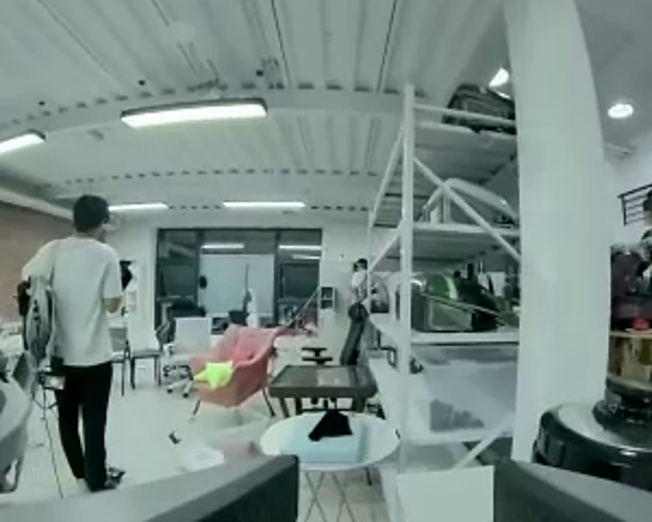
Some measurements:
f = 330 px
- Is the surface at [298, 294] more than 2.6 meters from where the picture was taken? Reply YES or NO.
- YES
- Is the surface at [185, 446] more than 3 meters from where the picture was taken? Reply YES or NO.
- NO
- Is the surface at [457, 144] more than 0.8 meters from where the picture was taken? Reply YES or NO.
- YES
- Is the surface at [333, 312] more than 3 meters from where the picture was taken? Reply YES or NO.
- YES
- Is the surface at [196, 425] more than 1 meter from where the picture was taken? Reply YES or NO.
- YES
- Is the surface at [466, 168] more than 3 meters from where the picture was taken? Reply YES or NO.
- NO
